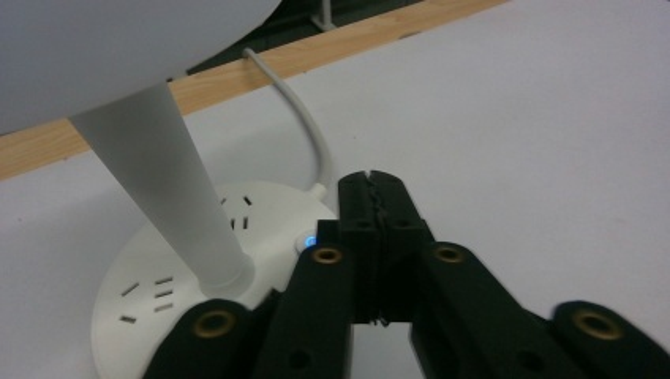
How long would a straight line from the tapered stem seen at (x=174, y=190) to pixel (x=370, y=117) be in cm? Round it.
Approx. 19 cm
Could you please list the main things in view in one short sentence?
A black gripper, a white lamp-like object with a round socketed base, a cable and a white tabletop with a wooden edge are in view.
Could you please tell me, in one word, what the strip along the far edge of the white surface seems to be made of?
Wood
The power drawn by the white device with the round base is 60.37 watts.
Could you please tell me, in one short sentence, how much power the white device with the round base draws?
The white device draws 60.37 watts.
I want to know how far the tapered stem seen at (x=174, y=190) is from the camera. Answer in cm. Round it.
Approx. 10 cm
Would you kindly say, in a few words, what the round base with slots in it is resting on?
On the white tabletop
